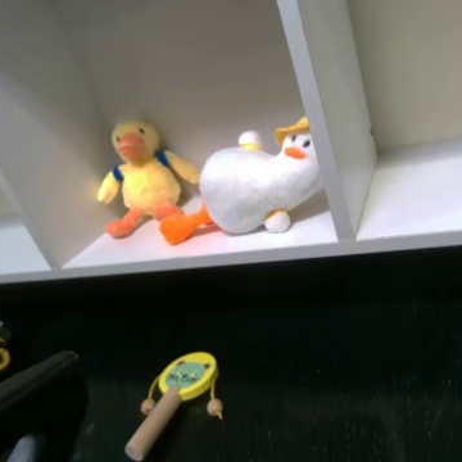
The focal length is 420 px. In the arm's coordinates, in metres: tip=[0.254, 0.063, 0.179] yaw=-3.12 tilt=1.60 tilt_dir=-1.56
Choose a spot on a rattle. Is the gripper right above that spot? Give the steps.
Rattle: at (176, 393)
Spot straight below the gripper: below the image
Error right in the image ~ -0.140 m
Error up in the image ~ 0.163 m
Image right, in the arm's axes = (cos(yaw), sin(yaw)) = (cos(-3.12), sin(-3.12)) = (-1.000, -0.022)
Image up, in the arm's axes = (-sin(yaw), cos(yaw)) = (0.022, -1.000)
Move = error right * image right + error up * image up = -0.140 * (-1.000, -0.022) + 0.163 * (0.022, -1.000) = (0.144, -0.160) m
New position = tip + move = (0.254, 0.063) + (0.144, -0.160) = (0.398, -0.097) m
Distance to move = sqrt(0.144**2 + (-0.160)**2) = 0.215 m
Lined up (within 0.02 m)? 0.215 >= 0.02, so no
